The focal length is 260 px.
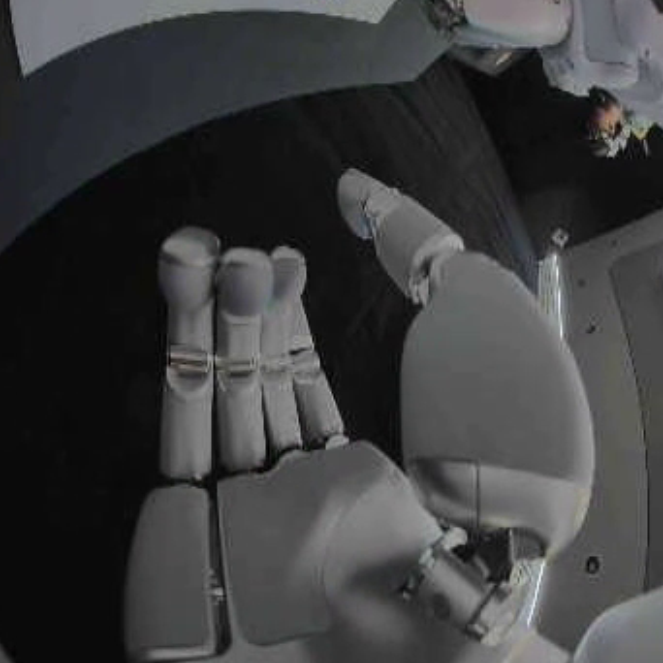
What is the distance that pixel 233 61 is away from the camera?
0.188 m

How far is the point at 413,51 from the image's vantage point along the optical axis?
0.405m

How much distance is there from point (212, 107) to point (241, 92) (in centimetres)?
3.9

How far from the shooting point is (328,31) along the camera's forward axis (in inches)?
8.97

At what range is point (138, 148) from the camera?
0.630 feet

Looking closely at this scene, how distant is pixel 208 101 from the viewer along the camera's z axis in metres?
0.217

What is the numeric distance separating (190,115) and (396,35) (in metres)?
0.358

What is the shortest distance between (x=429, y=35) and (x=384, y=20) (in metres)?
0.208

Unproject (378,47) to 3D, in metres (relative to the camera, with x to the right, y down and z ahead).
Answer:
(0.075, -0.383, 0.325)

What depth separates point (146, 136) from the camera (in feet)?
0.622

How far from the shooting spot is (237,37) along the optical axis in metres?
0.164

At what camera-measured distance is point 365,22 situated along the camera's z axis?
24.3 cm

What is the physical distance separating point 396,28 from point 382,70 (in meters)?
0.138

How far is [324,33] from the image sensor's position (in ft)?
0.747

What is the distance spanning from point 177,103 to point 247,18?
0.307 feet

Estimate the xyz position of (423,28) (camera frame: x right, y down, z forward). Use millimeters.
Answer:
(168, -453, 328)

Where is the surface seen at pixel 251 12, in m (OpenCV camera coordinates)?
(-0.075, -0.214, 0.147)
